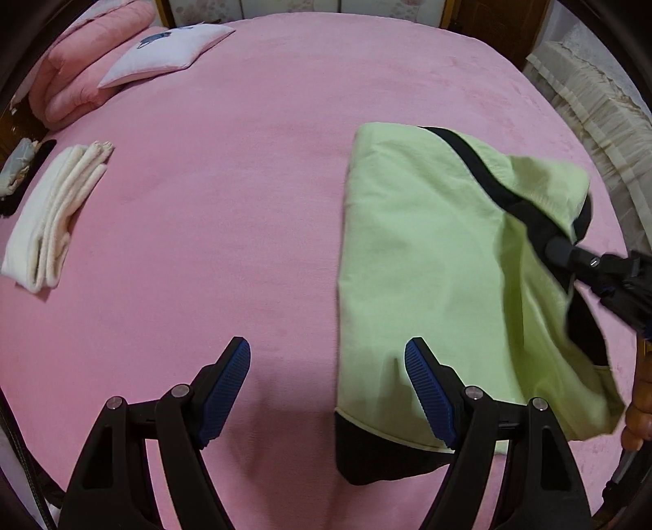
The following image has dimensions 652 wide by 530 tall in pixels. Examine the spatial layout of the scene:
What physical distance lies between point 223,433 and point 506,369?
22.5cm

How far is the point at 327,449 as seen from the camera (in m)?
0.151

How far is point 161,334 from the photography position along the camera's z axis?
18.1cm

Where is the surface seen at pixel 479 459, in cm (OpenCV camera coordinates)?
(4.0, 4.7, 4.2)

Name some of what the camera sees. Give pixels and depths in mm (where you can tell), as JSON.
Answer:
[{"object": "pink bed", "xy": [204, 224], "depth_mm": 218}, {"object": "light-green garment", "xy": [416, 261], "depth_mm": 175}, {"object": "white pillow", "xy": [163, 49]}, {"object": "folded white cloth", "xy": [53, 212]}, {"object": "rolled pink quilt", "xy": [82, 82]}]

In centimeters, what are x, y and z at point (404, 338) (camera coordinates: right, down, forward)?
(5.3, 4.1, 15.7)

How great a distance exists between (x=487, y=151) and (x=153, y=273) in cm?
36.9

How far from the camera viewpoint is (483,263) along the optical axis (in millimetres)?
179

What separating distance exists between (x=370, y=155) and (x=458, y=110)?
0.244 m

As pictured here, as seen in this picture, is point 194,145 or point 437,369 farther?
point 194,145

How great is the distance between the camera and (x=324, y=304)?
0.190 metres

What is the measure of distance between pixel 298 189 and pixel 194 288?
5.19 inches

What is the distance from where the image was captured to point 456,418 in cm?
6.3

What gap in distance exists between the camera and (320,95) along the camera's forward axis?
0.296 meters

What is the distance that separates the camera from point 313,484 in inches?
5.53

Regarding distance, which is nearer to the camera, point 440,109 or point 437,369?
point 437,369

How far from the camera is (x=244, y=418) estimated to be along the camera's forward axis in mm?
160

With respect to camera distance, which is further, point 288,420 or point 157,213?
point 157,213
